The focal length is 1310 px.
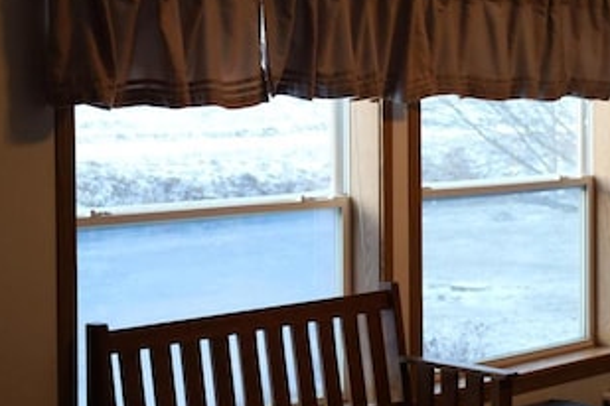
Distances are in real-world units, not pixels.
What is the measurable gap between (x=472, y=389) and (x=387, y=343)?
13.6 inches

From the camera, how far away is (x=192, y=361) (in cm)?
371

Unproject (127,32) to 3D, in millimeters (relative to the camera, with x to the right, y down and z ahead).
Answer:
(-468, -452, 3512)

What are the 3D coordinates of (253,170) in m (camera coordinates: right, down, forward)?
(-0.16, -0.10, 4.06)

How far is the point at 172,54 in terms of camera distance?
356 cm

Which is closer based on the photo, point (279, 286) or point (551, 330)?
point (279, 286)

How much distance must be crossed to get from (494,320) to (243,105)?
58.4 inches

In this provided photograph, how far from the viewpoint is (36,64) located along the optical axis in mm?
3525

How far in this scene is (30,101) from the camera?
3530 mm

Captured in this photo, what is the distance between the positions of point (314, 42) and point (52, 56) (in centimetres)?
78

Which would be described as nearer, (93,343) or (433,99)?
(93,343)

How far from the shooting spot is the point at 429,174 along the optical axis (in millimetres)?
4487

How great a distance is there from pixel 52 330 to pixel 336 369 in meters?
0.88

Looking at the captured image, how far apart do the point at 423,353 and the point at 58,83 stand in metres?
1.66

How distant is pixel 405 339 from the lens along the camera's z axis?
4.24m

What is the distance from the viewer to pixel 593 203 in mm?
5037

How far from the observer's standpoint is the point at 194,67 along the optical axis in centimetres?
364

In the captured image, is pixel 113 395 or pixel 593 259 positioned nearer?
pixel 113 395

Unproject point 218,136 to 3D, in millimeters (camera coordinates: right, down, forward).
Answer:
(-260, -200, 3986)

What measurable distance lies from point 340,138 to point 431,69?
39cm

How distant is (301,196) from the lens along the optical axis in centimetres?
418
